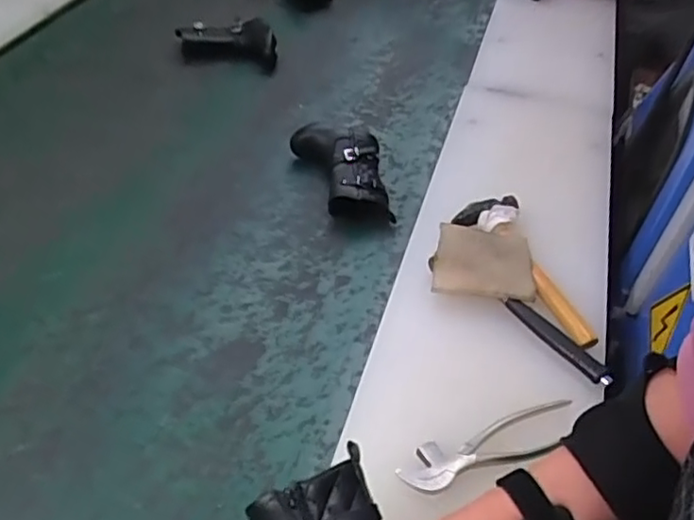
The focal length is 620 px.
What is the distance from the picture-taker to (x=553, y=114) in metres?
1.074

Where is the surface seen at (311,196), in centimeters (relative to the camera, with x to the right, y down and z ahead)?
(-5.5, -9.6, 93.6)

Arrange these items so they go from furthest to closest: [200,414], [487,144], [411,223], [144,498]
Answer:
1. [487,144]
2. [411,223]
3. [200,414]
4. [144,498]

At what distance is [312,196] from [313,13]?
0.643 metres

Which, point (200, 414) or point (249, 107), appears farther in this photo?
point (249, 107)

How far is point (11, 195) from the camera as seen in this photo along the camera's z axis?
34.87 inches

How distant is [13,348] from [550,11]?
1167 millimetres

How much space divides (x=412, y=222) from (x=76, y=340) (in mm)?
472

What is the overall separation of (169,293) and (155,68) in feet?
1.823

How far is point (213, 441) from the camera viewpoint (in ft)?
2.111

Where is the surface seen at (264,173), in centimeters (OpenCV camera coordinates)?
(-12.9, -13.6, 96.4)

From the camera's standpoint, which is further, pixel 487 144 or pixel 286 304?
pixel 487 144

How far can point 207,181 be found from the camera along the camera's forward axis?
948 mm

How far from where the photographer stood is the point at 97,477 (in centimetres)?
61.1

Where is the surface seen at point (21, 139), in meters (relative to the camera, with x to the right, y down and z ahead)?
(-0.518, -0.192, 0.969)

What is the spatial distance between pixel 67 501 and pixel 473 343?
441 mm

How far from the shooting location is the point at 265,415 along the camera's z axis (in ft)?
2.196

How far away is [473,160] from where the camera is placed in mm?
1092

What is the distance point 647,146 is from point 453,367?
57.6 cm

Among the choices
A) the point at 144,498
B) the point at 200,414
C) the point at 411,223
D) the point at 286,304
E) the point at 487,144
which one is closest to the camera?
the point at 144,498

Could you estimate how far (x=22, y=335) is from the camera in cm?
72.2

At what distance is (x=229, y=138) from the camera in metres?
1.039
